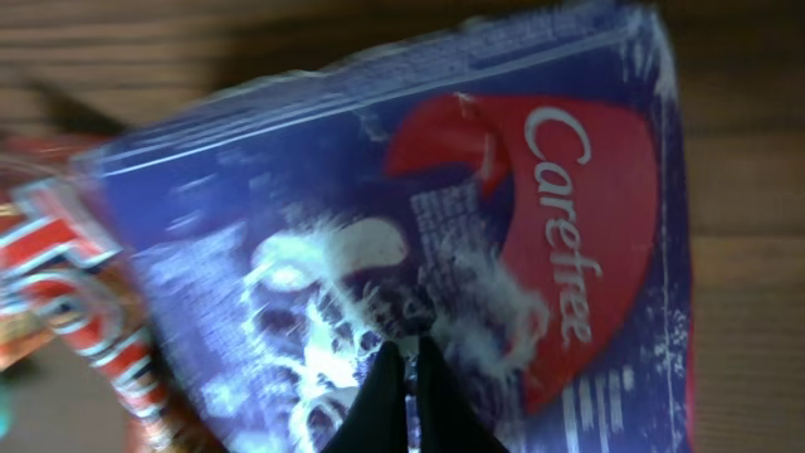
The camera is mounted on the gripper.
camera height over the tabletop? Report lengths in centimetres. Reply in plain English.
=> It's 12.4 centimetres up.
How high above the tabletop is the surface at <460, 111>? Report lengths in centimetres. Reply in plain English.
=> It's 3.7 centimetres up.
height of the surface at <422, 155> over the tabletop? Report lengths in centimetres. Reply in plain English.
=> It's 4.0 centimetres up.
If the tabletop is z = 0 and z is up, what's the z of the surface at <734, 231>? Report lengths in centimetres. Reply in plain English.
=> Its height is 0.0 centimetres.
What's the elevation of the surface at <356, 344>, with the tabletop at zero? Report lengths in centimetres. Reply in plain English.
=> It's 5.0 centimetres up.
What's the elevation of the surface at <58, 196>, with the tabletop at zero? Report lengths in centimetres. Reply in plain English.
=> It's 2.4 centimetres up.
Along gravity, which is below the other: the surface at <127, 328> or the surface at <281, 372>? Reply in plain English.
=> The surface at <127, 328> is lower.
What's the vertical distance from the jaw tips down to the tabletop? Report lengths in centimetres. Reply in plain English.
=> The tips are 5.1 centimetres up.
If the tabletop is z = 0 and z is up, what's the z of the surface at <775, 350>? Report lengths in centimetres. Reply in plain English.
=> It's 0.0 centimetres up.
